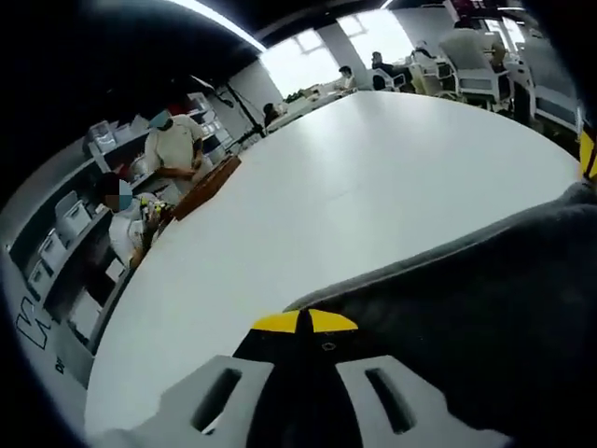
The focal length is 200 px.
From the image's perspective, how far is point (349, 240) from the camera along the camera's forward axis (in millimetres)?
166

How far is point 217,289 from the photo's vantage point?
20.9 centimetres

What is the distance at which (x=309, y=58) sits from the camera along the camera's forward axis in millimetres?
3644

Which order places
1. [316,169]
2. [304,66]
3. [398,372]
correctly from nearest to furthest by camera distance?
[398,372] → [316,169] → [304,66]

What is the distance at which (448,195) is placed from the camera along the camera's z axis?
137 mm

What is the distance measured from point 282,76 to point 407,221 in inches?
210.17

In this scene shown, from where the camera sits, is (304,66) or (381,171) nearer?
(381,171)

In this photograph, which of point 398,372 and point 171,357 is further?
point 171,357

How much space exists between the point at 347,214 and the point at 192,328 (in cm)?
21.5

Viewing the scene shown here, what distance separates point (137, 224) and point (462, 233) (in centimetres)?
145.7

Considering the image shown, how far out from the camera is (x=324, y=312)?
0.11 m

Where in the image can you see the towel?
(466, 308)

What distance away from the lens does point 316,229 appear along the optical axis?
7.95 inches

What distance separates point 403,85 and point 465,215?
456.9 centimetres

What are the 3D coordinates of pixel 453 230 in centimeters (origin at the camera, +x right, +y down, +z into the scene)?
(11.1, 0.5, 11.3)

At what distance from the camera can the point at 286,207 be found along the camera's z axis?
0.898 ft

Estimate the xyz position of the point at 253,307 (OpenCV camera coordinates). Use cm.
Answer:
(-4.4, 7.5, 16.1)

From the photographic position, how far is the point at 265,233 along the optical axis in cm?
25.0

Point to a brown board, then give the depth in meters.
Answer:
(207, 185), 0.665 meters
